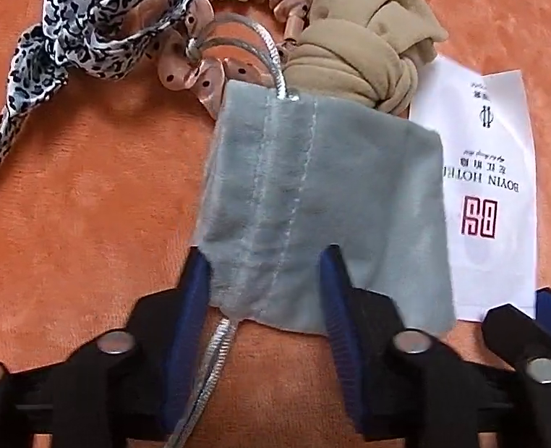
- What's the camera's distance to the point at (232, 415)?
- about 131 mm
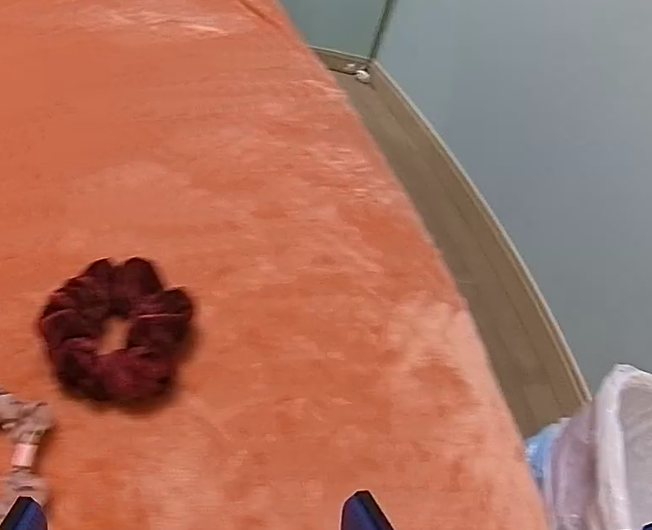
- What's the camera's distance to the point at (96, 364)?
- about 215 mm
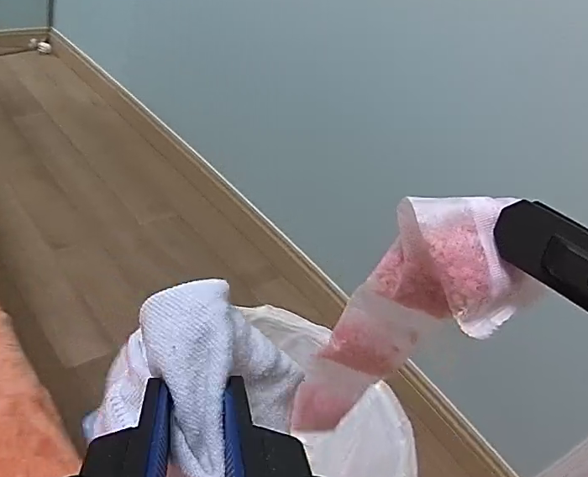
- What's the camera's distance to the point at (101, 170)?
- about 1355 mm
